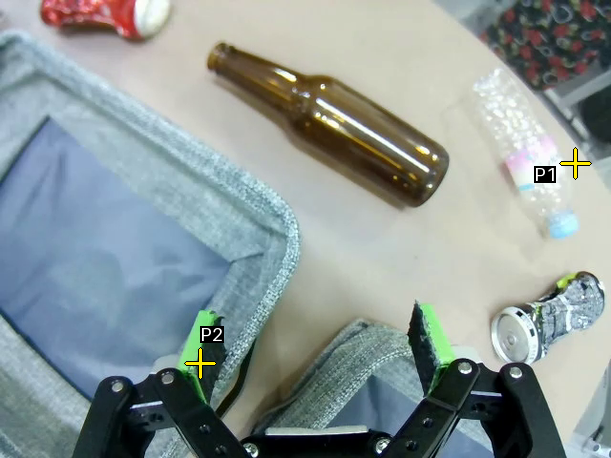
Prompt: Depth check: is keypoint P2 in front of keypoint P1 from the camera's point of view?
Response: yes

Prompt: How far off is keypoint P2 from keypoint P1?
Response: approximately 17.4 inches

